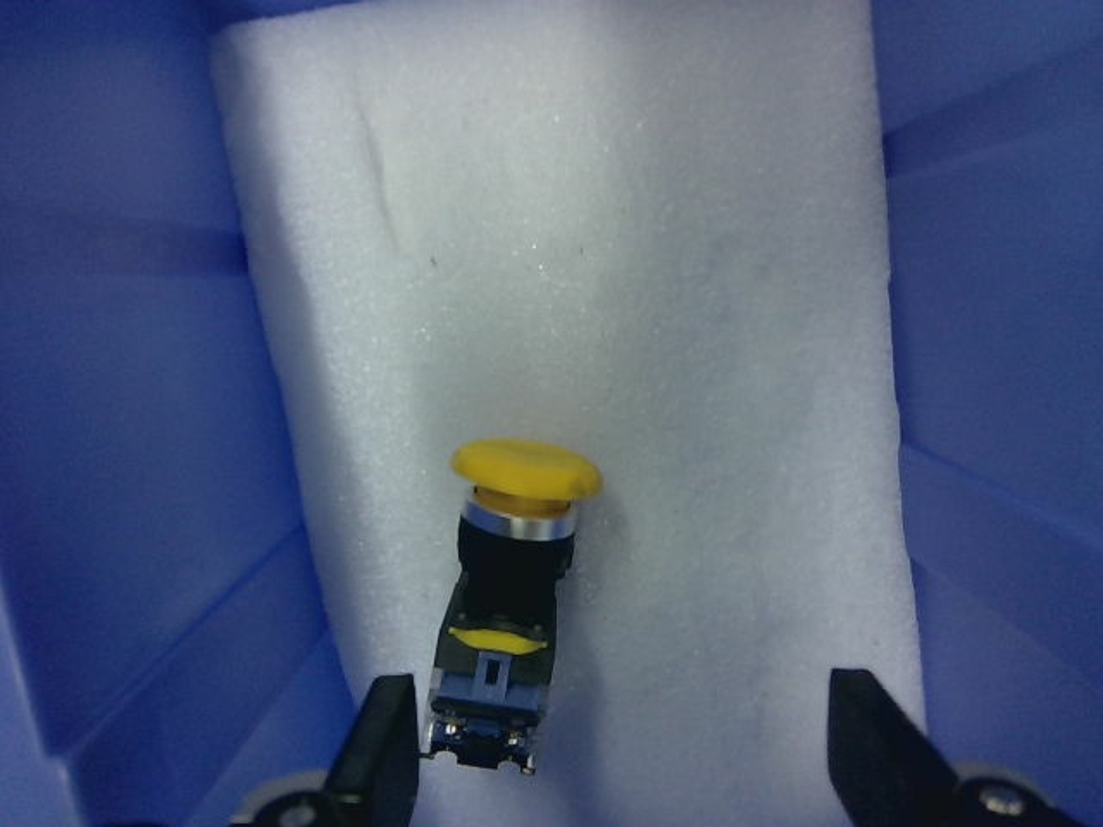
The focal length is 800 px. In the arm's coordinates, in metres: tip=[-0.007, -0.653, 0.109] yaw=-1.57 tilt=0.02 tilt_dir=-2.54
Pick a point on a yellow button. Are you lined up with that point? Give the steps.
Yellow button: pixel (507, 595)
Spot straight below the gripper: (599, 587)
Error right in the image ~ -0.025 m
Error up in the image ~ 0.008 m
Image right, in the arm's axes = (cos(yaw), sin(yaw)) = (cos(-1.57), sin(-1.57)) = (0.001, -1.000)
Image up, in the arm's axes = (-sin(yaw), cos(yaw)) = (1.000, 0.001)
Move = error right * image right + error up * image up = -0.025 * (0.001, -1.000) + 0.008 * (1.000, 0.001) = (0.008, 0.025) m
Goal = tip + move = (-0.007, -0.653) + (0.008, 0.025) = (0.001, -0.628) m
Distance to move = sqrt(0.008**2 + 0.025**2) = 0.026 m
Lined up (within 0.02 m)? 0.026 >= 0.02, so no
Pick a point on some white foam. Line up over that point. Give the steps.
White foam: pixel (691, 261)
Spot straight below the gripper: (599, 587)
Error right in the image ~ 0.026 m
Error up in the image ~ 0.091 m
Image right, in the arm's axes = (cos(yaw), sin(yaw)) = (cos(-1.57), sin(-1.57)) = (0.001, -1.000)
Image up, in the arm's axes = (-sin(yaw), cos(yaw)) = (1.000, 0.001)
Move = error right * image right + error up * image up = 0.026 * (0.001, -1.000) + 0.091 * (1.000, 0.001) = (0.091, -0.026) m
Goal = tip + move = (-0.007, -0.653) + (0.091, -0.026) = (0.084, -0.679) m
Distance to move = sqrt(0.091**2 + (-0.026)**2) = 0.095 m
Lined up before the move (within 0.02 m)? 0.095 >= 0.02, so no
